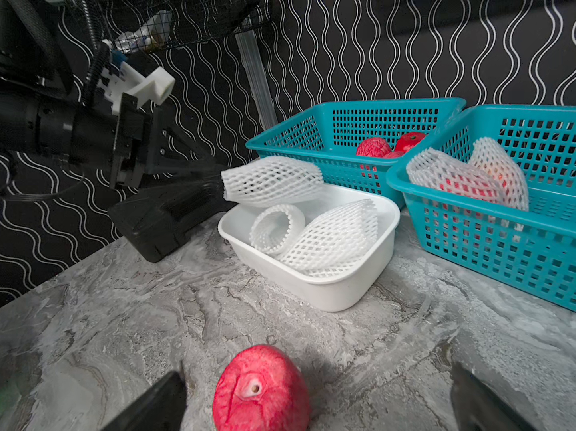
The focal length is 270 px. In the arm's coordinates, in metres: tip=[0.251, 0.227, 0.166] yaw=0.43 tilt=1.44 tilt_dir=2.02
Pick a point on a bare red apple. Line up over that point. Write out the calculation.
Bare red apple: at (259, 402)
Spot straight below the gripper: below the picture
Offset right in the picture ≈ -0.064 m
Offset up in the picture ≈ 0.046 m
Picture right, in the arm's axes = (cos(yaw), sin(yaw)) = (cos(0.43), sin(0.43)) = (0.909, 0.417)
Picture up, in the arm's axes = (-sin(yaw), cos(yaw)) = (-0.417, 0.909)
Move = offset right × picture right + offset up × picture up = -0.064 × (0.909, 0.417) + 0.046 × (-0.417, 0.909) = (-0.077, 0.015) m
Goal = tip + move = (0.251, 0.227) + (-0.077, 0.015) = (0.174, 0.242) m
Length of the move = √((-0.077)² + 0.015²) = 0.078 m
Lined up to begin with (within 0.02 m)? 0.078 ≥ 0.02, so no
